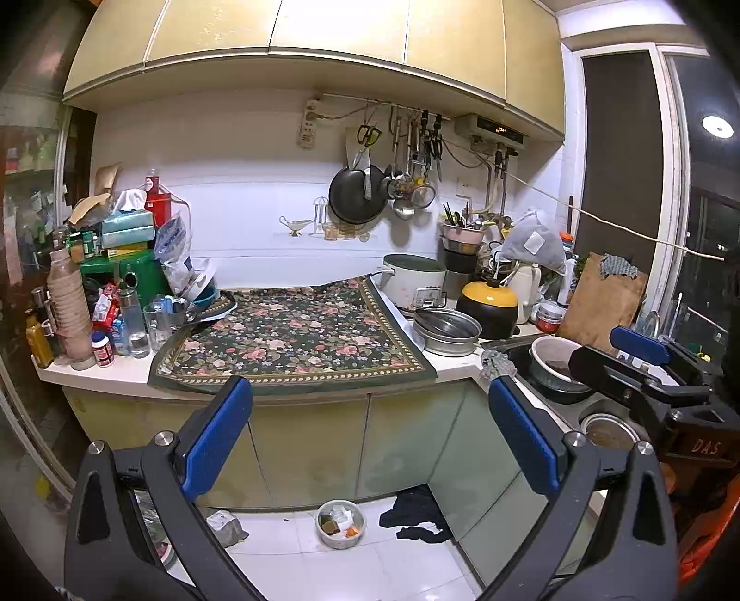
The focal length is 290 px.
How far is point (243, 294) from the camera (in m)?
1.056
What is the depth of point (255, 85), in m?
0.753
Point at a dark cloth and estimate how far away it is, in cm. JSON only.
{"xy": [415, 505], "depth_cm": 98.3}
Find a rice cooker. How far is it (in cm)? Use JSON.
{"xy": [412, 280], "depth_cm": 98.4}
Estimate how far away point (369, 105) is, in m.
0.895
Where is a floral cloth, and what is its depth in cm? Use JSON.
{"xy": [335, 334], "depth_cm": 87.9}
